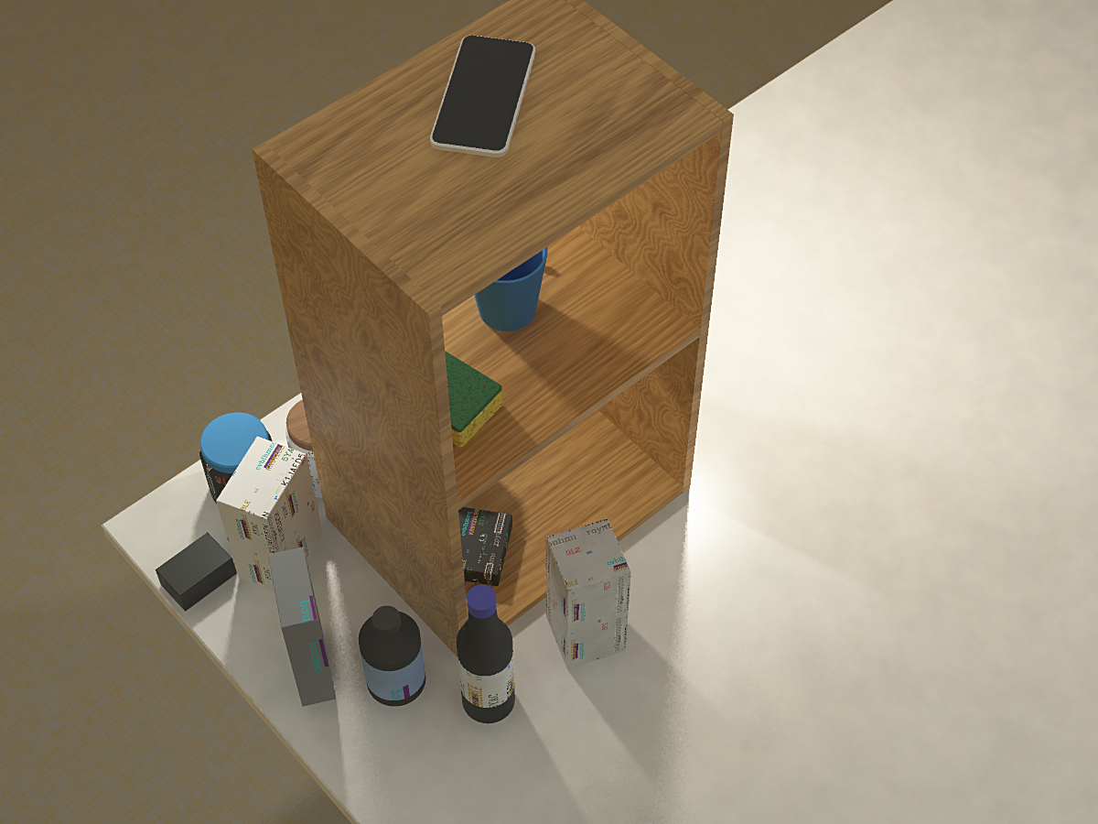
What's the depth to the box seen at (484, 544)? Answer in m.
2.00 m

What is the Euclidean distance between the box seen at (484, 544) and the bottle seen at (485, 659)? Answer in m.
0.23 m

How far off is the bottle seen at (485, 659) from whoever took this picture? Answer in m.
1.80 m

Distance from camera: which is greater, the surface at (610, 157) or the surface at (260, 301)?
The surface at (260, 301)

